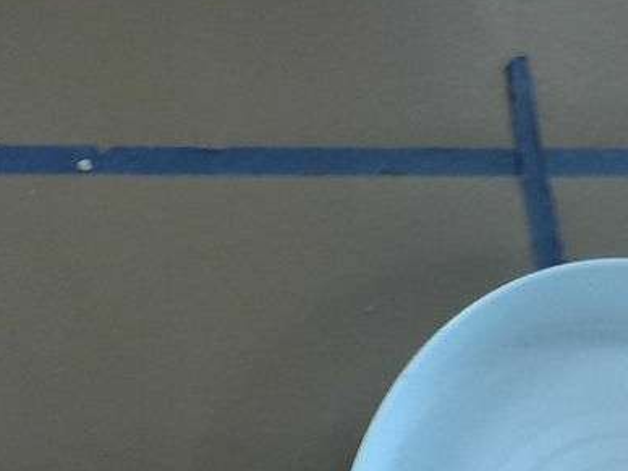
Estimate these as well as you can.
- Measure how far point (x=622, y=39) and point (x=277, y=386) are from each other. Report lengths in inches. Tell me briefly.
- Straight-line distance, point (x=622, y=39) to point (x=277, y=386): 7 inches.
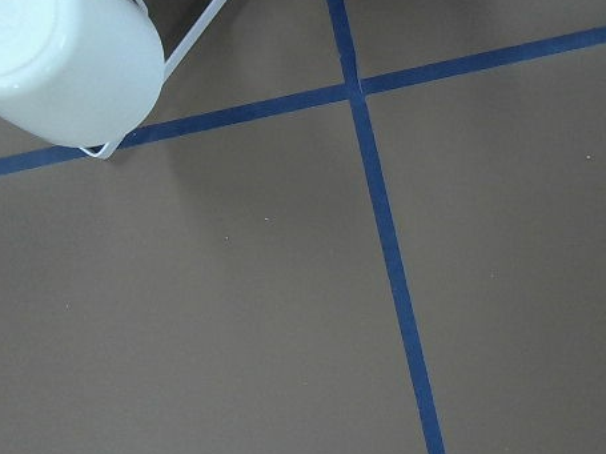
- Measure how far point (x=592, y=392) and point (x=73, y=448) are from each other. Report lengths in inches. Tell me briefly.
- Straight-line distance, point (x=592, y=392) to point (x=73, y=448): 12 inches.
